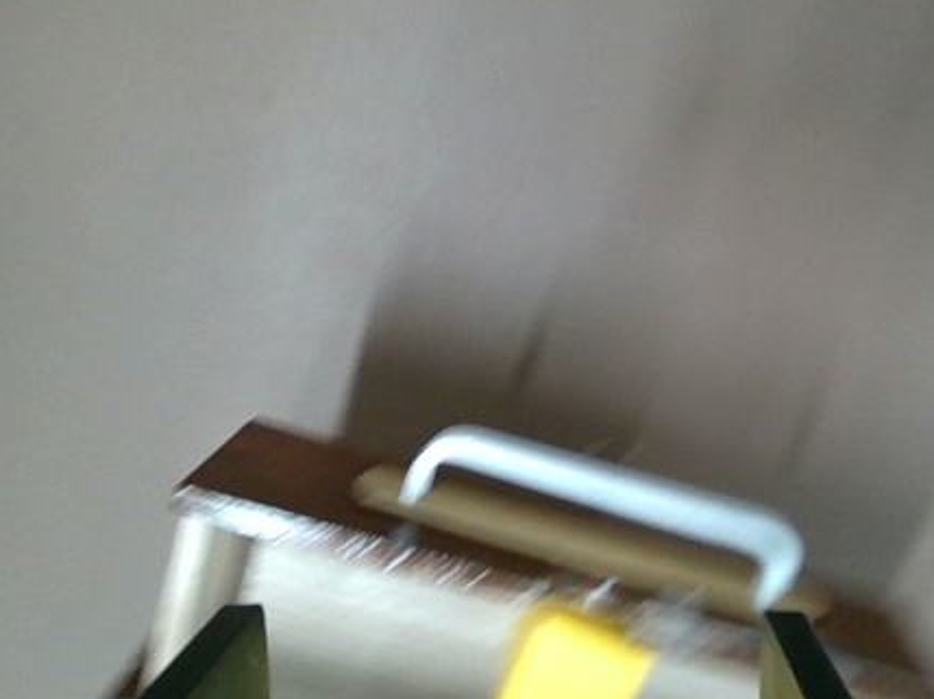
(1) From the jaws, how far left or right is the handle in cm?
Solution: I'd say 5.2 cm to the right.
(2) How far does the hand have to reach forward to get level with the handle in cm?
Solution: About 17.4 cm along the axis.
